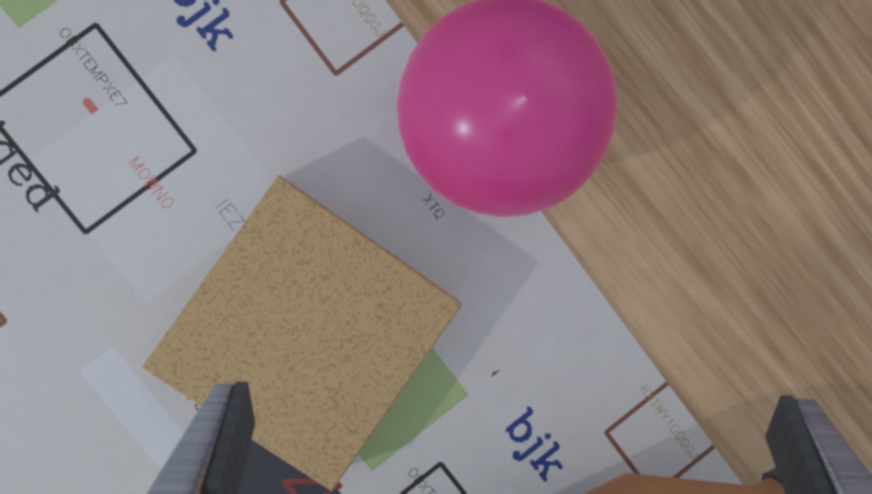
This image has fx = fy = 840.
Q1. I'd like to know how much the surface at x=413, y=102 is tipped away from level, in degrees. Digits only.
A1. 63

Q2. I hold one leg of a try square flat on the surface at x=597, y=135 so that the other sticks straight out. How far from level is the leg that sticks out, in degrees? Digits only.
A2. 42

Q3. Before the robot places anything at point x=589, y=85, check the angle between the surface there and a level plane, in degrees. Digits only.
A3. 36

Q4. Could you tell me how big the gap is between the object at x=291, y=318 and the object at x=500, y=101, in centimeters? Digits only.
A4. 2.5

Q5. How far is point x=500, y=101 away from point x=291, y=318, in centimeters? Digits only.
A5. 9.7

